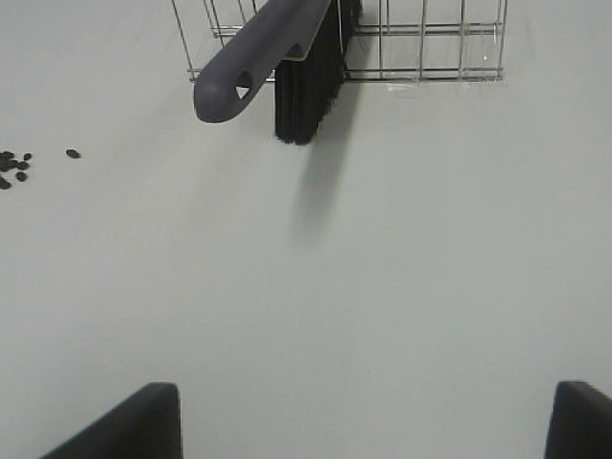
Tell me the end-effector-frame translation to the brush @ (269, 54). -> left by 5.5 centimeters; up by 6.2 centimeters; forward by 31.4 centimeters
